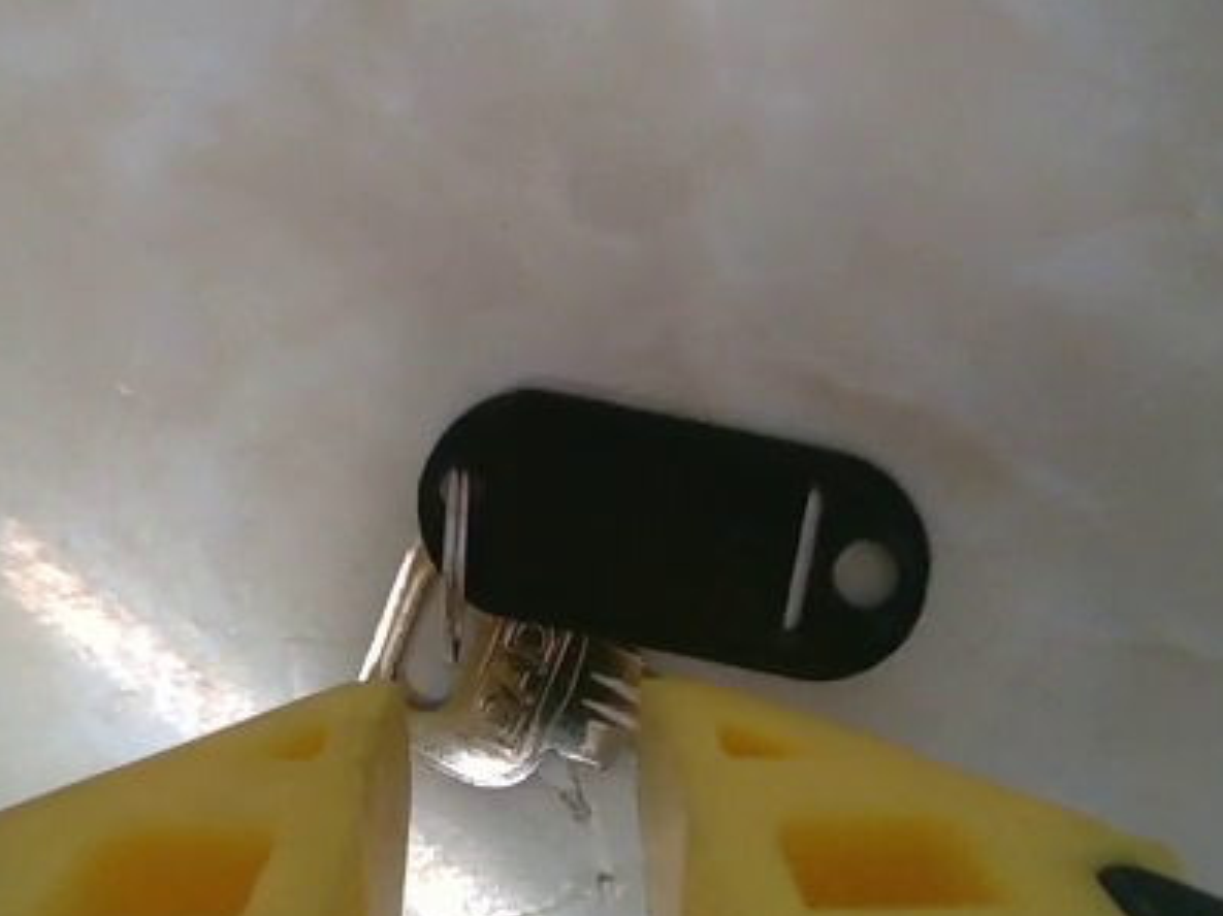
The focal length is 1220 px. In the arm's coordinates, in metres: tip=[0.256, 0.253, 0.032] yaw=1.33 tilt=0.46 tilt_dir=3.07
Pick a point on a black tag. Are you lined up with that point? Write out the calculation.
Black tag: pixel (630, 527)
Where the gripper would land: (544, 646)
Offset right in the picture ≈ 0.007 m
Offset up in the picture ≈ 0.012 m
Picture right, in the arm's axes = (cos(yaw), sin(yaw)) = (cos(1.33), sin(1.33)) = (0.238, 0.971)
Picture up, in the arm's axes = (-sin(yaw), cos(yaw)) = (-0.971, 0.238)
Move = offset right × picture right + offset up × picture up = 0.007 × (0.238, 0.971) + 0.012 × (-0.971, 0.238) = (-0.010, 0.010) m
New position = tip + move = (0.256, 0.253) + (-0.010, 0.010) = (0.246, 0.263) m
Distance to move = √((-0.010)² + 0.010²) = 0.014 m
Lined up (within 0.02 m)? 0.014 < 0.02, so yes
